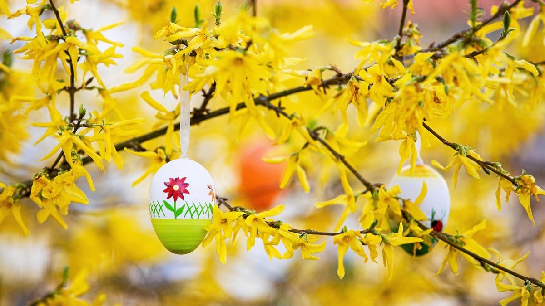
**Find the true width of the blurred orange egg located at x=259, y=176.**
4.0 cm

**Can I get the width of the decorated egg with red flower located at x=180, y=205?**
3.7 cm

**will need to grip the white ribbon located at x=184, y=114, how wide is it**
0.5 cm

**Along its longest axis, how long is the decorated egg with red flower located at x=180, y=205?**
5.5 cm

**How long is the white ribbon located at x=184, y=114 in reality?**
5.6 cm

